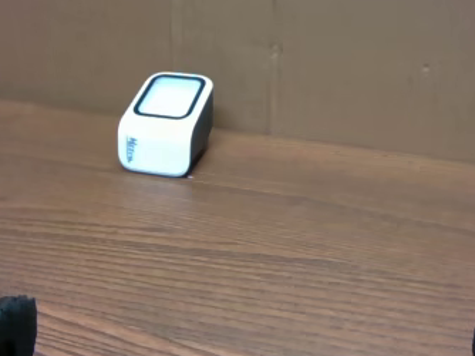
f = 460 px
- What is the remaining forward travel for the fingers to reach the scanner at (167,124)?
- About 41.1 cm
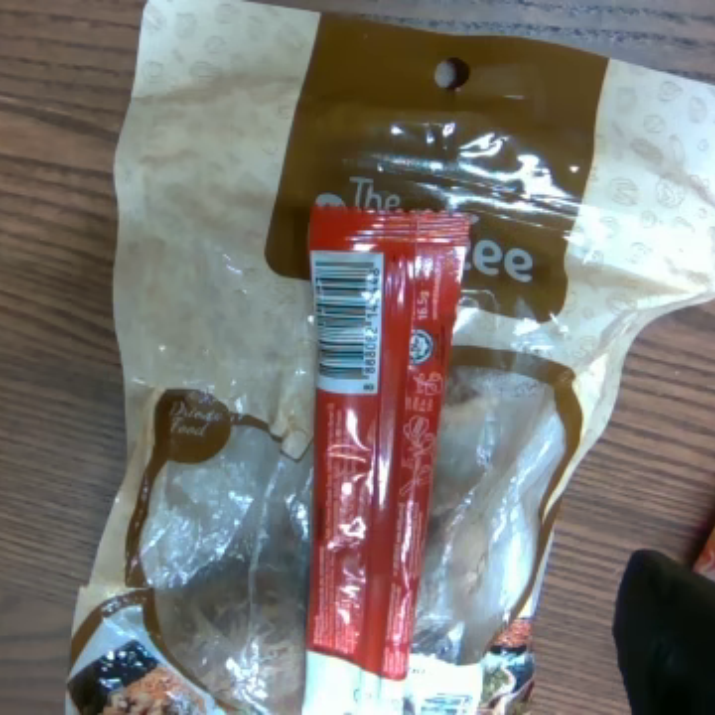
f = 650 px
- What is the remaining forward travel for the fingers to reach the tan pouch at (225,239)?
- About 8.2 cm
